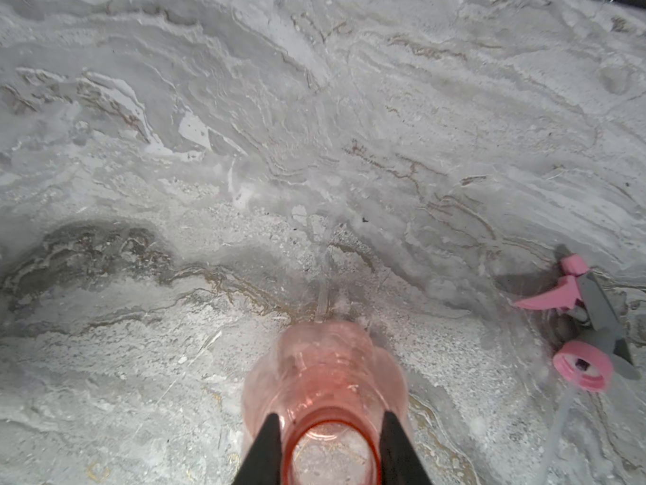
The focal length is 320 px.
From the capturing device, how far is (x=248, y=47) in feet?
0.967

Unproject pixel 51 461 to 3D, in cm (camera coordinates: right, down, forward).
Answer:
(-17.4, 13.2, 20.9)

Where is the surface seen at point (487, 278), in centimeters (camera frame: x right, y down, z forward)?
(13.2, 2.7, 24.8)

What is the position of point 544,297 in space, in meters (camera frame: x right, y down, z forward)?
(0.163, 0.037, 0.226)

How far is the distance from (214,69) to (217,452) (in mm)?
283

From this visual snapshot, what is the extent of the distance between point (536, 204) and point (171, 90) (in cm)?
32.5

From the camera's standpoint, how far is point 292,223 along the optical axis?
0.835 ft

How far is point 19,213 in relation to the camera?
0.250 m

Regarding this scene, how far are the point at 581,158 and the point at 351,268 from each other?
0.229m

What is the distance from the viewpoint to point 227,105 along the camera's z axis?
27.9 centimetres

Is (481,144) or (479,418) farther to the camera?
(481,144)

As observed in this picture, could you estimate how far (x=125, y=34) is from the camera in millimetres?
293

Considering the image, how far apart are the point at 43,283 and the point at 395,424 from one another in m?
0.269

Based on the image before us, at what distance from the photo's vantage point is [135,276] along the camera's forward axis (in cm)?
24.0

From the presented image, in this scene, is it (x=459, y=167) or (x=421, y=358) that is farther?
(x=459, y=167)

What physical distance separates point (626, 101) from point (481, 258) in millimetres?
216

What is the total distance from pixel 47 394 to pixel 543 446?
345 mm

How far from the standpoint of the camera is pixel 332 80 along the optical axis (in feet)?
0.949

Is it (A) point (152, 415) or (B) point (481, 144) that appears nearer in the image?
(A) point (152, 415)

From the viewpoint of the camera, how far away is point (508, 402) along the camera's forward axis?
0.739 ft

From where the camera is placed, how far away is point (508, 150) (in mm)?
278
